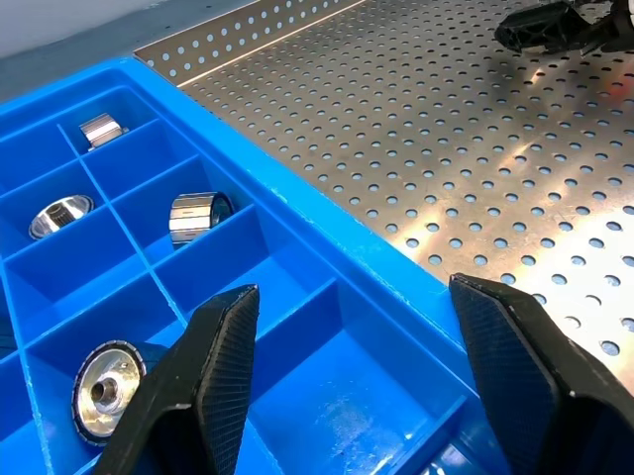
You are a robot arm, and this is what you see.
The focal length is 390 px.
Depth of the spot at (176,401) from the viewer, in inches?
approx. 2.4 in
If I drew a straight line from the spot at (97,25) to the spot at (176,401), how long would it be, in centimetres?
approx. 62.0 cm
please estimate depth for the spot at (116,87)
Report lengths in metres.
approx. 0.266 m
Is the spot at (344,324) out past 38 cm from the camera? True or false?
false
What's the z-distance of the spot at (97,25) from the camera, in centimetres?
approx. 52.0 cm
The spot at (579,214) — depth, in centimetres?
approx. 19.8 cm
